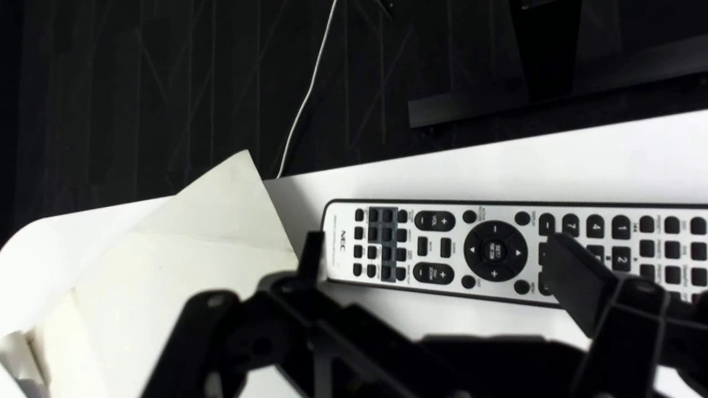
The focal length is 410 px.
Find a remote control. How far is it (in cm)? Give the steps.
Location: (443, 247)
Opposite edges: (513, 302), (515, 202)
Apparent span = sqrt((515 - 513)^2 + (302 - 202)^2) = 100 px
True span ≈ 4.6 cm
Depth = focal length * true span / apparent span = 410 * 4.6 / 100 = 18.9 cm
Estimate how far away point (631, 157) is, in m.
0.184
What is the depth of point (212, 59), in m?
1.303
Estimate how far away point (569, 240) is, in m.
0.145
